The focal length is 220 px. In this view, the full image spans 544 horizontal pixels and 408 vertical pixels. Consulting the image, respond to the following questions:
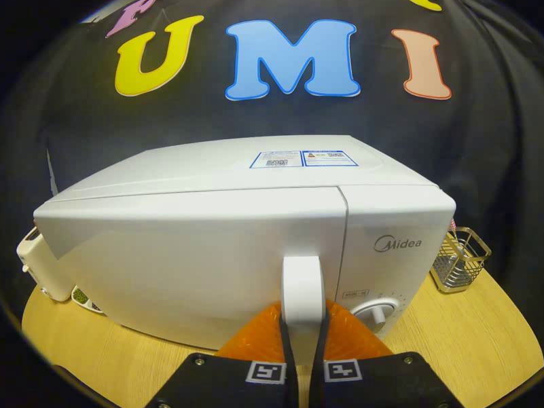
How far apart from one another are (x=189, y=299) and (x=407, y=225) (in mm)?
159

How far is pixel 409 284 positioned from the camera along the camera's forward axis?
0.124 m

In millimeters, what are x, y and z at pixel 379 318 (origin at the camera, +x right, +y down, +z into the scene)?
(75, 95, 127)

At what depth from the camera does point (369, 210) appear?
0.101 m

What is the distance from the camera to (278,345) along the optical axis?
83 mm

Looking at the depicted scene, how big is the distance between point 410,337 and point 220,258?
291 mm

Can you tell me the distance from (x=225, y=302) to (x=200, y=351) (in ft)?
0.582

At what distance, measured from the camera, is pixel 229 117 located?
20.42 inches

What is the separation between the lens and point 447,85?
15.06 inches

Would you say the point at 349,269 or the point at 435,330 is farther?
the point at 435,330

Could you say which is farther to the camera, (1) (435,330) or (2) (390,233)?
(1) (435,330)

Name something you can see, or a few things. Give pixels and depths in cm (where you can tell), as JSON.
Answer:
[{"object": "round white dial", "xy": [377, 313], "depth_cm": 12.9}, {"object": "cream-coloured appliance", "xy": [39, 265]}, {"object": "light wooden tabletop", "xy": [475, 343]}, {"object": "boxy white microwave oven", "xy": [245, 235], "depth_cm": 11.3}, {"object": "small square wire basket", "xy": [460, 260]}]

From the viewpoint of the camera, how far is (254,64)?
452 mm

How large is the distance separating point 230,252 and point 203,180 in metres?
0.062

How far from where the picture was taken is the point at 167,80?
47.6 cm

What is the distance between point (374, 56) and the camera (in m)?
0.401

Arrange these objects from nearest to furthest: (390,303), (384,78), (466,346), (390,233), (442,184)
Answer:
(390,233)
(390,303)
(466,346)
(384,78)
(442,184)

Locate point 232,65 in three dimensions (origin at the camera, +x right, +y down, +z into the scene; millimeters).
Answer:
(-117, -404, 456)
